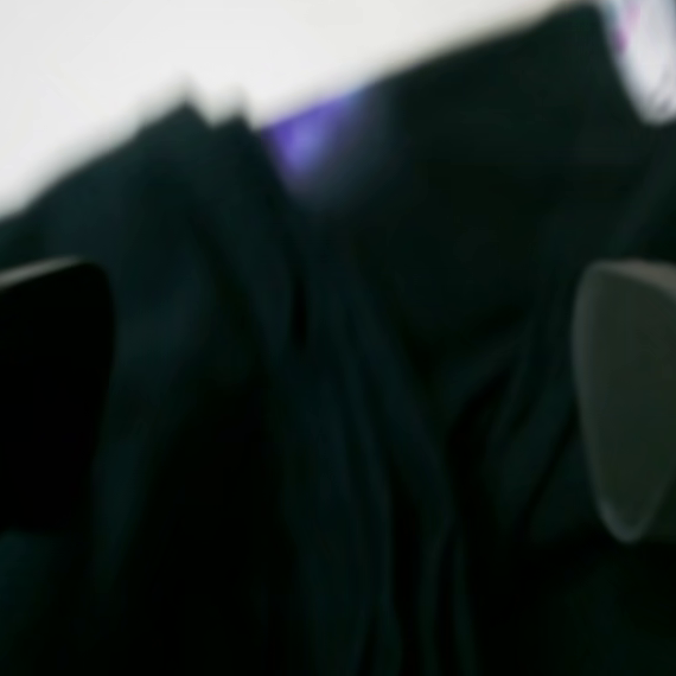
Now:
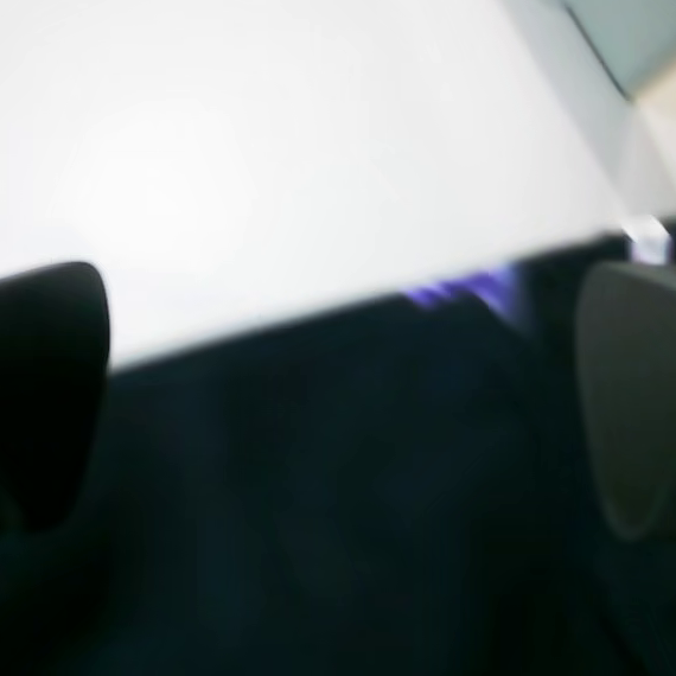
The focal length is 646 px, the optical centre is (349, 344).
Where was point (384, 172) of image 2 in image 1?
out of view
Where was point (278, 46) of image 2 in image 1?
out of view
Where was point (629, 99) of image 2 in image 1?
out of view
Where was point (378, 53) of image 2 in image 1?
out of view
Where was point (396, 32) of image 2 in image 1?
out of view
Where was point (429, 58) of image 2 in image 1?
out of view
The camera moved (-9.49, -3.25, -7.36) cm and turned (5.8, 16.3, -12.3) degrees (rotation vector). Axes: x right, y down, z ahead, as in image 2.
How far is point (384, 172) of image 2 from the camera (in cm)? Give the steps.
Match in image 1: out of view, so can't triangulate
Depth ~ 28.1 cm
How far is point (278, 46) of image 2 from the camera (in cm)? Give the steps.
Match in image 1: out of view, so can't triangulate
Depth ~ 27.7 cm
